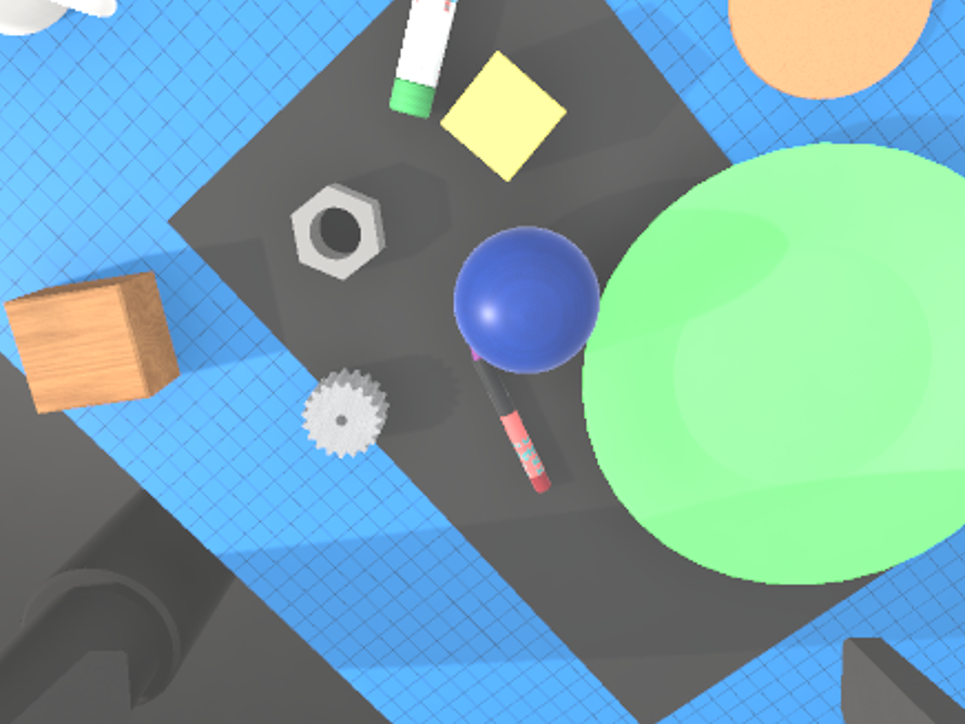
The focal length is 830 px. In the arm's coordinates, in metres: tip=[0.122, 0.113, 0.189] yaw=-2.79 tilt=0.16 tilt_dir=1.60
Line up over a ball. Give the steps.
Ball: at (527, 300)
Going straight down, the gripper lands at: (505, 325)
Error right in the picture ≈ 0.009 m
Error up in the picture ≈ 0.010 m
Picture right, in the arm's axes = (cos(yaw), sin(yaw)) = (cos(-2.79), sin(-2.79)) = (-0.939, -0.344)
Picture up, in the arm's axes = (-sin(yaw), cos(yaw)) = (0.344, -0.939)
Move = error right · picture right + error up · picture up = 0.009 · (-0.939, -0.344) + 0.010 · (0.344, -0.939) = (-0.005, -0.012) m
Target = tip + move = (0.122, 0.113) + (-0.005, -0.012) = (0.117, 0.101) m
Distance to move = √((-0.005)² + (-0.012)²) = 0.013 m
Lined up already (within 0.02 m)? 0.013 < 0.02, so yes
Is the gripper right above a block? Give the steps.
Block: at (503, 116)
Going straight down, the gripper lands at: (505, 325)
Error right in the picture ≈ -0.001 m
Error up in the picture ≈ 0.085 m
Picture right, in the arm's axes = (cos(yaw), sin(yaw)) = (cos(-2.79), sin(-2.79)) = (-0.939, -0.344)
Picture up, in the arm's axes = (-sin(yaw), cos(yaw)) = (0.344, -0.939)
Move = error right · picture right + error up · picture up = -0.001 · (-0.939, -0.344) + 0.085 · (0.344, -0.939) = (0.030, -0.079) m
Target = tip + move = (0.122, 0.113) + (0.030, -0.079) = (0.152, 0.034) m
Distance to move = √(0.030² + (-0.079)²) = 0.085 m
Lined up (within 0.02 m)? 0.085 ≥ 0.02, so no
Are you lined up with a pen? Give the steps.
Pen: at (512, 423)
Going straight down, the gripper lands at: (505, 325)
Error right in the picture ≈ 0.002 m
Error up in the picture ≈ -0.065 m
Picture right, in the arm's axes = (cos(yaw), sin(yaw)) = (cos(-2.79), sin(-2.79)) = (-0.939, -0.344)
Picture up, in the arm's axes = (-sin(yaw), cos(yaw)) = (0.344, -0.939)
Move = error right · picture right + error up · picture up = 0.002 · (-0.939, -0.344) + (-0.065) · (0.344, -0.939) = (-0.024, 0.060) m
Target = tip + move = (0.122, 0.113) + (-0.024, 0.060) = (0.098, 0.173) m
Distance to move = √((-0.024)² + 0.060²) = 0.065 m
Lined up (within 0.02 m)? 0.065 ≥ 0.02, so no
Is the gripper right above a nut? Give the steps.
Nut: at (317, 244)
Going straight down, the gripper lands at: (505, 325)
Error right in the picture ≈ -0.091 m
Error up in the picture ≈ 0.028 m
Picture right, in the arm's axes = (cos(yaw), sin(yaw)) = (cos(-2.79), sin(-2.79)) = (-0.939, -0.344)
Picture up, in the arm's axes = (-sin(yaw), cos(yaw)) = (0.344, -0.939)
Move = error right · picture right + error up · picture up = -0.091 · (-0.939, -0.344) + 0.028 · (0.344, -0.939) = (0.095, 0.005) m
Target = tip + move = (0.122, 0.113) + (0.095, 0.005) = (0.217, 0.118) m
Distance to move = √(0.095² + 0.005²) = 0.095 m
Lined up (within 0.02 m)? 0.095 ≥ 0.02, so no
